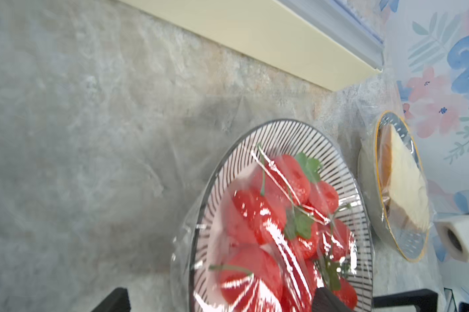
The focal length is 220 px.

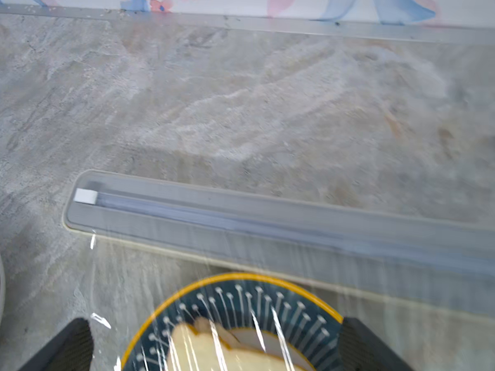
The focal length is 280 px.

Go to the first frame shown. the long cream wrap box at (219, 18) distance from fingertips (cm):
17
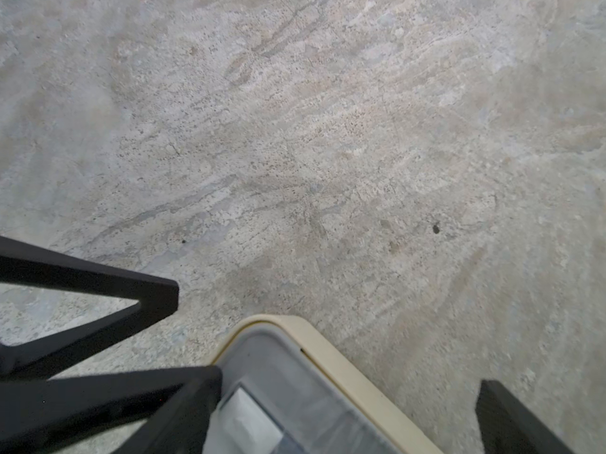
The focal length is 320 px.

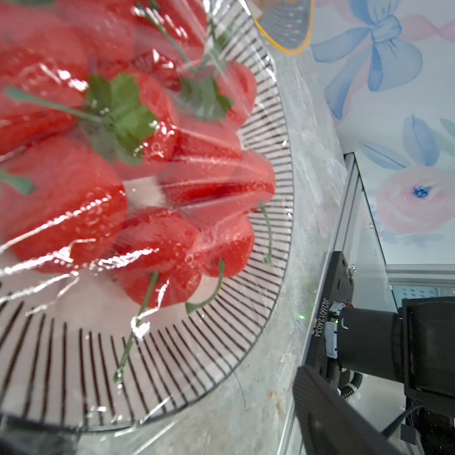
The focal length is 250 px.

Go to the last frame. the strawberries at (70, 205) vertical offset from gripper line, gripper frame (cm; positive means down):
-6
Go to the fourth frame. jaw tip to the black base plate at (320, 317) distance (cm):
24
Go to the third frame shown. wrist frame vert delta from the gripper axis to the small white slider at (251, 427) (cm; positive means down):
2
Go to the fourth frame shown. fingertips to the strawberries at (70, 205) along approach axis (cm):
1
